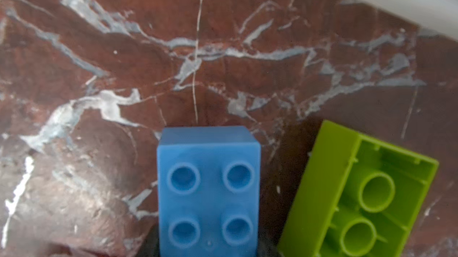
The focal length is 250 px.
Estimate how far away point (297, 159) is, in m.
0.100
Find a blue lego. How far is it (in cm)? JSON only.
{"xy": [207, 158], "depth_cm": 7.5}
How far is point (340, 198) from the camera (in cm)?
8.8
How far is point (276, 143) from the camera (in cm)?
9.8
